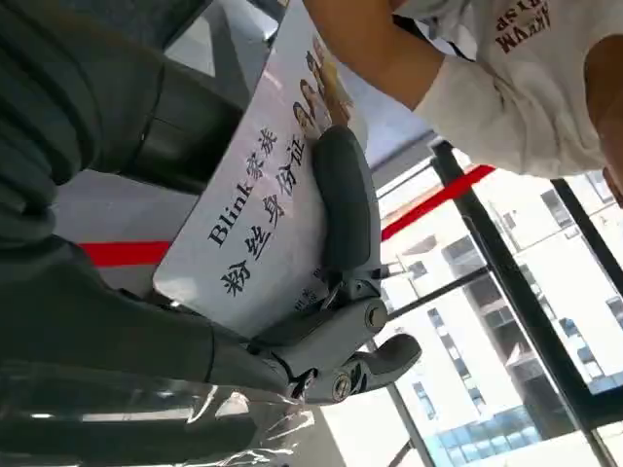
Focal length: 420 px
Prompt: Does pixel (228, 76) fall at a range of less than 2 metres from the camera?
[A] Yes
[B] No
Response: A

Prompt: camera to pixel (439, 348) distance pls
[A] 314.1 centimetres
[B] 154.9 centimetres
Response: A

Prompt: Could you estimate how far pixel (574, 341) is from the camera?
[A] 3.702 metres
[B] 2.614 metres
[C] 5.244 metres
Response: B

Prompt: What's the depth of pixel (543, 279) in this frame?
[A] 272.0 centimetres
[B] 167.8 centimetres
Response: A

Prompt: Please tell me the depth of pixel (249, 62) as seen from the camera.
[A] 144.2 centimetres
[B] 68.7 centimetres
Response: A

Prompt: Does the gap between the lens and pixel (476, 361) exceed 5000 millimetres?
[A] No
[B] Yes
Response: A

